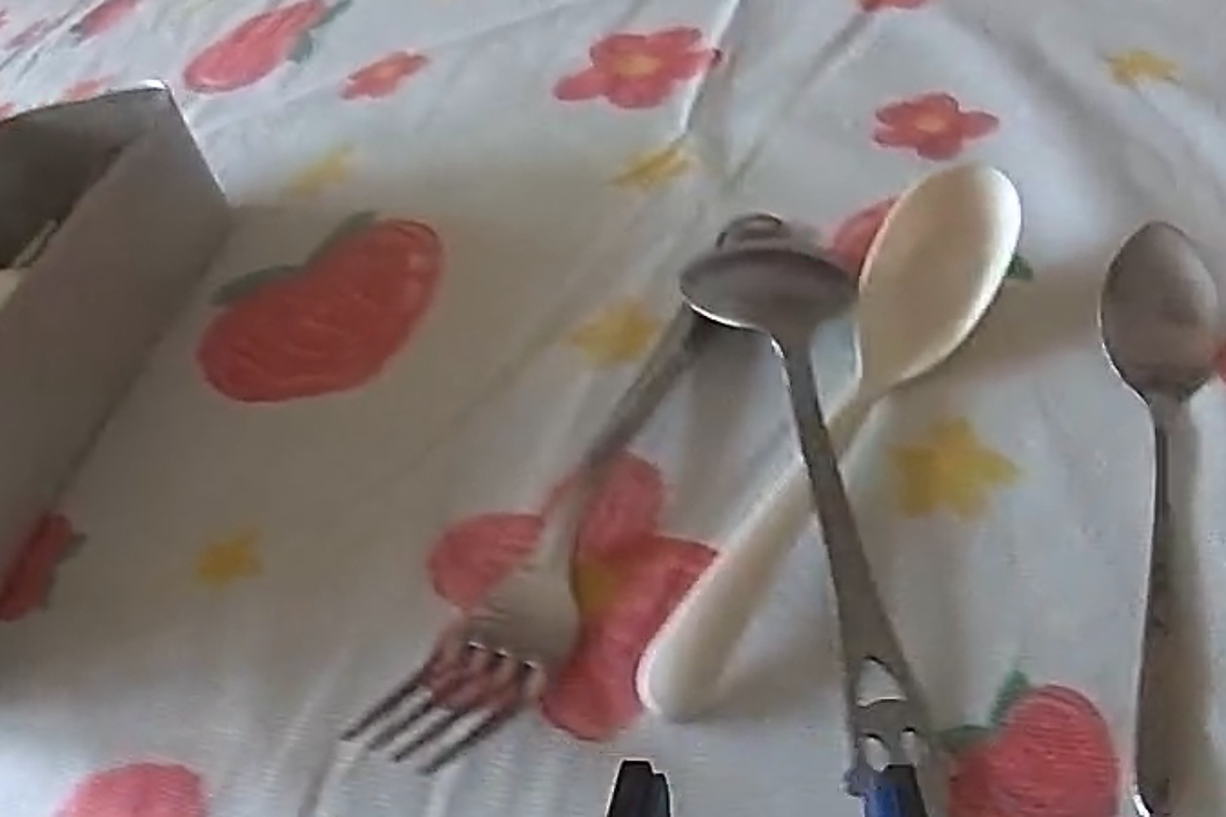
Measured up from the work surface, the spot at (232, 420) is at 0.0 cm.
